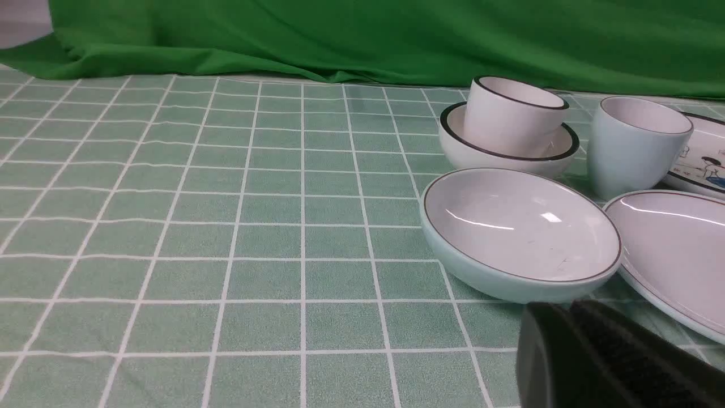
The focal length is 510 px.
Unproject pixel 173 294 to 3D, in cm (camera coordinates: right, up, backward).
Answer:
(-11.3, -5.0, -30.4)

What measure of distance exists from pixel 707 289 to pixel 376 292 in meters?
0.225

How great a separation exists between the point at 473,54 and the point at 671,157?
0.283 meters

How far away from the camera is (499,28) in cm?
61.5

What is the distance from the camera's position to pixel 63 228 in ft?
1.127

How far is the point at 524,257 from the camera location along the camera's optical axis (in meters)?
0.368

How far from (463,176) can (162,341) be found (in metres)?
0.230

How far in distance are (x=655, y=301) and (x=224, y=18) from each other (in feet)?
1.644

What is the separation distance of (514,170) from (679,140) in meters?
0.136

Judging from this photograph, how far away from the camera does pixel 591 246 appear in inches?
13.59

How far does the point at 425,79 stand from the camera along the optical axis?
2.054 feet

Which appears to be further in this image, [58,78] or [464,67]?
[464,67]

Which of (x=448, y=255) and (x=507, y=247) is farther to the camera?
(x=507, y=247)

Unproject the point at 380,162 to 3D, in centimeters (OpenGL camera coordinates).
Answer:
(1.5, 4.4, -46.3)

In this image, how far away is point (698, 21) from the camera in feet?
2.098

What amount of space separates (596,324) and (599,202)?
379mm

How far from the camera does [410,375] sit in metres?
0.274

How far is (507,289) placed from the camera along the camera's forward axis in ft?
0.959

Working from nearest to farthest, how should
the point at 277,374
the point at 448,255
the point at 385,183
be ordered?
the point at 277,374, the point at 448,255, the point at 385,183

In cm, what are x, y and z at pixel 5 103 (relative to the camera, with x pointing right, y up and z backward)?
(-33.7, 10.0, -48.1)

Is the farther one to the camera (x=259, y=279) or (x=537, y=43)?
(x=537, y=43)

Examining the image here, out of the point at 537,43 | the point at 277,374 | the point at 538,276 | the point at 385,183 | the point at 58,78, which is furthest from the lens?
the point at 537,43

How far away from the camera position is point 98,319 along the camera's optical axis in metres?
0.283
